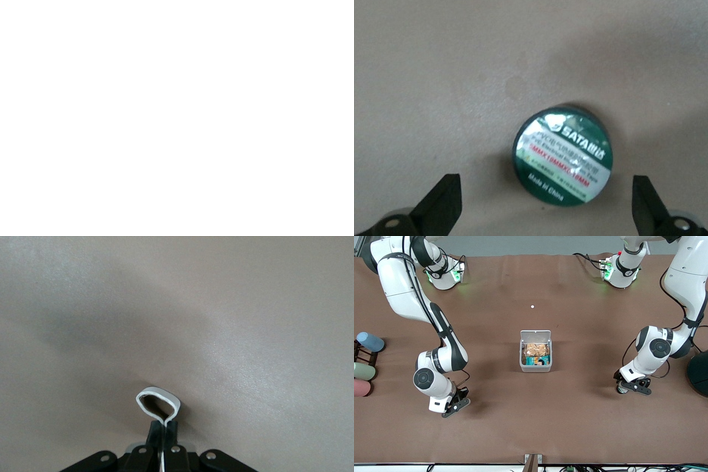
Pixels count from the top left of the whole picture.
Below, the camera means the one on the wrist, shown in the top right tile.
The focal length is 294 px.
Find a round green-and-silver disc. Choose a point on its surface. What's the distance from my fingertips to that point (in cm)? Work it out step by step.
Where the fingertips would meet: pixel (546, 195), depth: about 16.4 cm
Round green-and-silver disc: pixel (564, 156), depth: about 14.4 cm
Forward = object depth - fingertip depth = 14.4 - 16.4 = -2.0 cm
Right of the fingertips: about 1.0 cm
Down from the fingertips: about -2.7 cm
Total distance = sqrt(forward^2 + right^2 + down^2) = sqrt((-2.0)^2 + 1.0^2 + (-2.7)^2) = 3.5 cm
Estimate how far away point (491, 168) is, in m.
0.171
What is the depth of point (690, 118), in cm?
15.9
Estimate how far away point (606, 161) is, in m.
0.144
